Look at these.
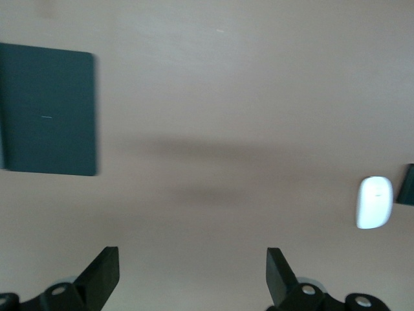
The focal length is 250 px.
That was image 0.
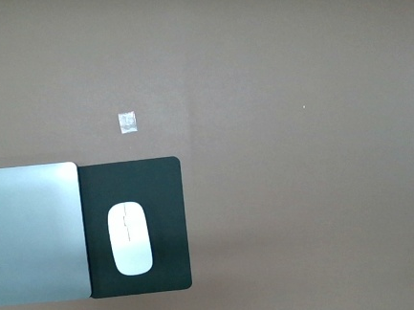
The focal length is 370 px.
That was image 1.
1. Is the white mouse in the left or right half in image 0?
right
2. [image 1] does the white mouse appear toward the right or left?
left
